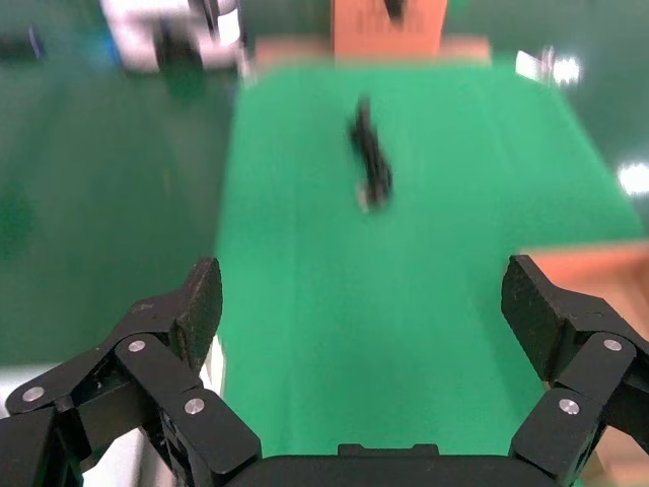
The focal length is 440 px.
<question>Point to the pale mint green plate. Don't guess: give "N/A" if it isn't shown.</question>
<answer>N/A</answer>
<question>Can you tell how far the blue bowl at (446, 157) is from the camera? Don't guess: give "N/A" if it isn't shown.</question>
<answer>N/A</answer>
<question>How far does the camera sit from the point at (27, 128)?</question>
<answer>75.8 centimetres</answer>
<question>Estimate the camera's range to the cloth at (373, 163). Don't guess: give "N/A" if it isn't shown.</question>
<answer>66.9 centimetres</answer>
